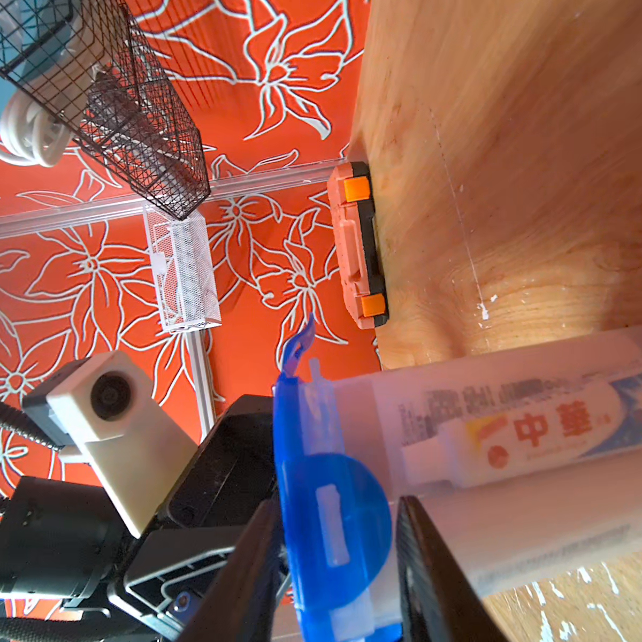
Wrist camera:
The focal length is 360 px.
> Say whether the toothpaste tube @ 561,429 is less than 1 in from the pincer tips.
No.
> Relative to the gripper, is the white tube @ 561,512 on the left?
No.
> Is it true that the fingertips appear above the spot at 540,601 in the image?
Yes.
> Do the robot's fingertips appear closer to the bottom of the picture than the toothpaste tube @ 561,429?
Yes.
